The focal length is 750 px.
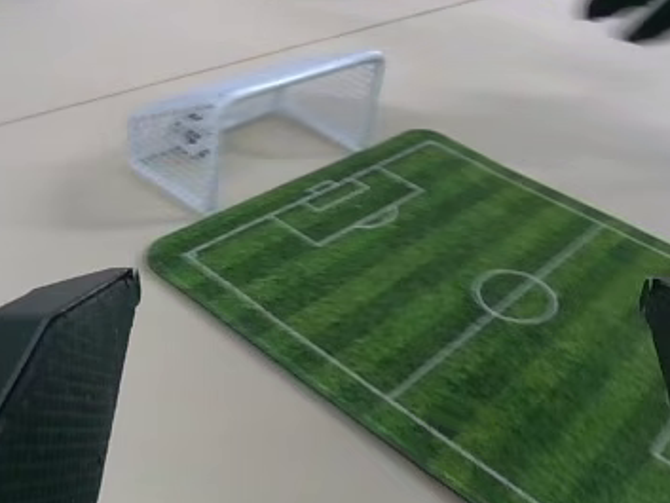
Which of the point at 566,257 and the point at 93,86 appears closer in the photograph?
the point at 566,257

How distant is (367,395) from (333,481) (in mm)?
35

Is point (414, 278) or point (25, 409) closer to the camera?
point (25, 409)

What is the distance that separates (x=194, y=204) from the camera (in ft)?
1.06

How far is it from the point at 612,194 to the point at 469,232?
0.322ft

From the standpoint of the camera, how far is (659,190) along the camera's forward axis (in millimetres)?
392

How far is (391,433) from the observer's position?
0.747 ft

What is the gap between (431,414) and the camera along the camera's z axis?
0.24 m

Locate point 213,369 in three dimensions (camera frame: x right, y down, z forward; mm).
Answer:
(-40, 38, 245)

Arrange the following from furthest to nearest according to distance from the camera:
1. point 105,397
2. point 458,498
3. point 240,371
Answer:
point 240,371
point 458,498
point 105,397

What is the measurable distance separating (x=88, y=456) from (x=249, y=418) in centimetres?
14.8

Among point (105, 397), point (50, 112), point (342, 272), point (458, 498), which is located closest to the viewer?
point (105, 397)

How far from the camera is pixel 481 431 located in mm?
233

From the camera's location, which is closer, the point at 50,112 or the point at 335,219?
the point at 335,219

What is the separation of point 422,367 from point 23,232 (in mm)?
163

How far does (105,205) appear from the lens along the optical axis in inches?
12.41

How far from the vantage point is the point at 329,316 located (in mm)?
271

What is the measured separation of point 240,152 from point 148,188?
0.06 m

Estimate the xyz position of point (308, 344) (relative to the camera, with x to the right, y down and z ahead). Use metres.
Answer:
(-0.010, 0.032, 0.257)

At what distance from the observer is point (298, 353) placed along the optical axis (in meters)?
0.25

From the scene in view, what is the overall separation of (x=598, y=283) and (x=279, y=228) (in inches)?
5.32

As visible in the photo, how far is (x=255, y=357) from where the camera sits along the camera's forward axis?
251 mm

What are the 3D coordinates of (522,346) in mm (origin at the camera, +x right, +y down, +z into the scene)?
(67, 34, 271)
